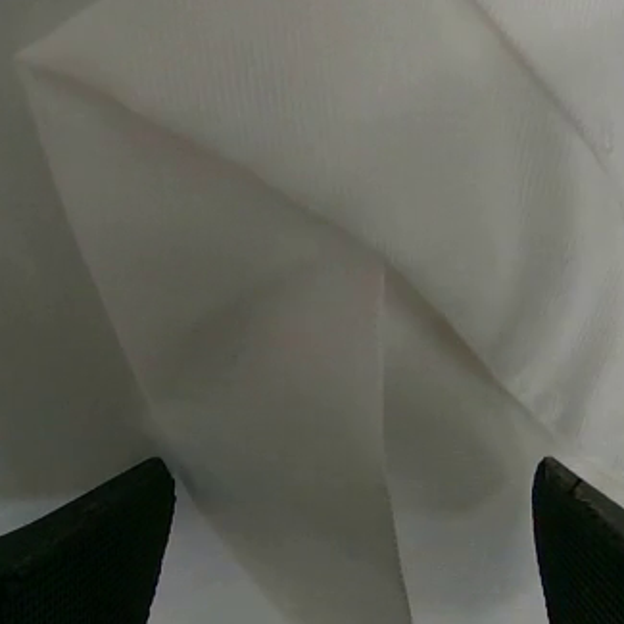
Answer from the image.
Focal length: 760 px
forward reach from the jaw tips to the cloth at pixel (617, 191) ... 56 millimeters
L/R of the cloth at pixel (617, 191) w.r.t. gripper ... Right
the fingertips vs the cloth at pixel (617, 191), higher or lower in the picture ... Lower
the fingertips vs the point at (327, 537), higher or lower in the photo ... Higher
